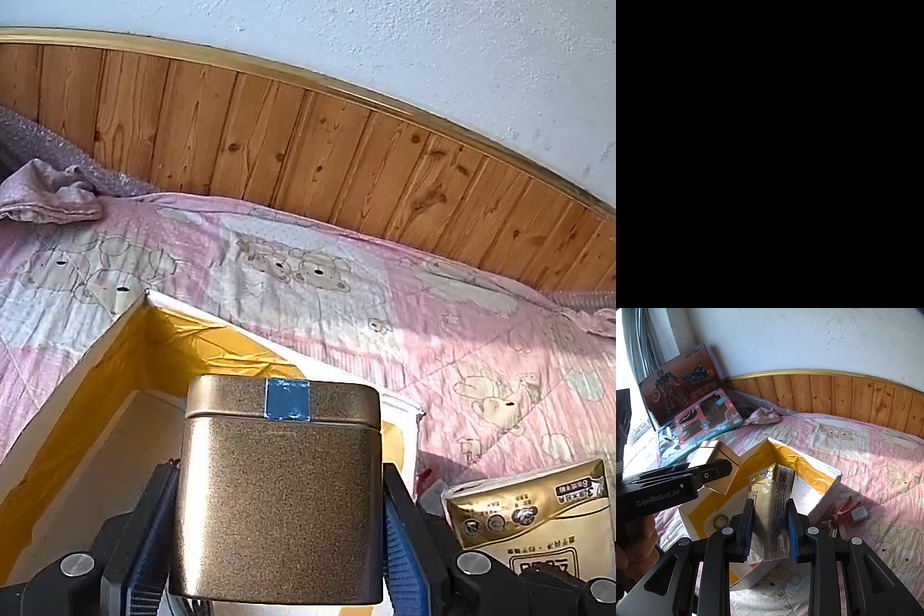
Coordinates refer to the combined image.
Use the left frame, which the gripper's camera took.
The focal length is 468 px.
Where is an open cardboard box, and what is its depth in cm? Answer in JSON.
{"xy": [93, 386], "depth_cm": 30.8}
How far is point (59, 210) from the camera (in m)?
0.511
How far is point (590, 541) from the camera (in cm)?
10.8
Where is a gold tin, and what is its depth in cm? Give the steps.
Pixel: (280, 500)
Edges: (179, 487), (382, 496)
Apparent size = √((382 - 179)² + (496 - 487)²) = 203 px
True size ≈ 4.5 cm
Depth = focal length × true size / apparent size = 468 × 4.5 / 203 = 10.4 cm
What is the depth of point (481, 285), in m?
0.730
